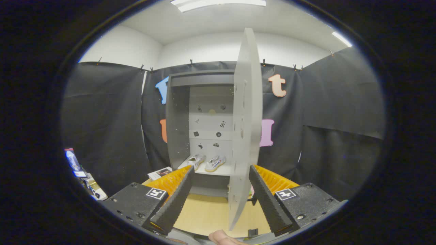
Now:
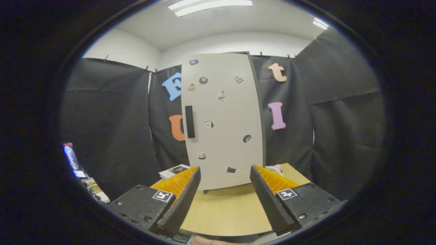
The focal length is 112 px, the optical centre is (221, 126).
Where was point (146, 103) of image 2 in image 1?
[139, 104]
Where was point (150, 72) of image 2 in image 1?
[146, 71]
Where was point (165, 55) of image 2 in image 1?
[166, 50]
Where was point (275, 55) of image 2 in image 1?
[280, 65]
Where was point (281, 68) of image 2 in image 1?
[282, 81]
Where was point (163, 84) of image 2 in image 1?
[157, 86]
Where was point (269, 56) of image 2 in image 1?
[272, 65]
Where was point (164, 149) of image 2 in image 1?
[154, 150]
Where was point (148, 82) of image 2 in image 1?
[142, 82]
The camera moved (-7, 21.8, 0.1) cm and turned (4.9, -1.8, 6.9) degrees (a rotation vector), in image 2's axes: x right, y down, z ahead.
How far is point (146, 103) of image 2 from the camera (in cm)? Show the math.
In image 1: (139, 104)
Lens distortion: too large to triangulate
Depth ≈ 106.8 cm
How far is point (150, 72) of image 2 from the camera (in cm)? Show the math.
In image 1: (146, 71)
Lens distortion: too large to triangulate
Depth ≈ 110.5 cm
